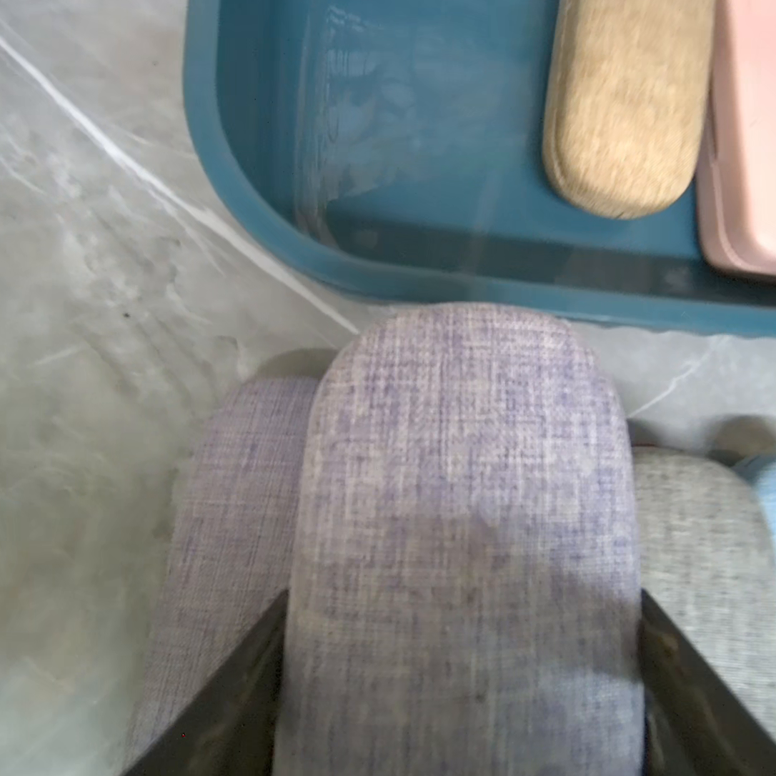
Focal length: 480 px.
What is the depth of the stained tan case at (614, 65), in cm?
19.3
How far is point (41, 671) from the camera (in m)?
0.15
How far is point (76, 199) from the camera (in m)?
0.17
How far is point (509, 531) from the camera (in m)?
0.08
